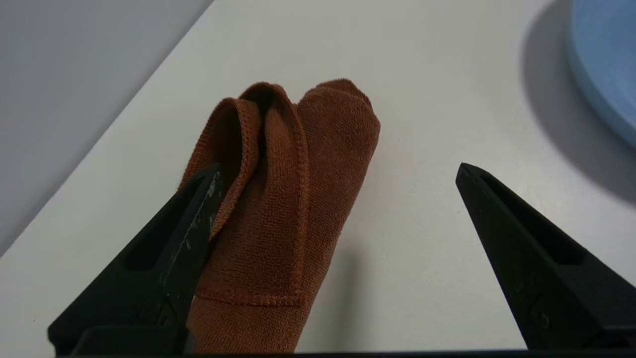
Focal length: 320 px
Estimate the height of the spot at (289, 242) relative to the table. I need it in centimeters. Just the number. 6
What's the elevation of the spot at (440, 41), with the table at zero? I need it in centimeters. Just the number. 0
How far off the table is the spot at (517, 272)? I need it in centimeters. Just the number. 10
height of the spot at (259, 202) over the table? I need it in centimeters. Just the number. 6
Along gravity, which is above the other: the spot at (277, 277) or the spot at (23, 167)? spot at (277, 277)
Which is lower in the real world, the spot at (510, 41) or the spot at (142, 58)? spot at (510, 41)
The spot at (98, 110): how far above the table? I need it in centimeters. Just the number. 2
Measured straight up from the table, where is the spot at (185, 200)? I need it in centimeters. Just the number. 11
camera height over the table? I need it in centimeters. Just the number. 20
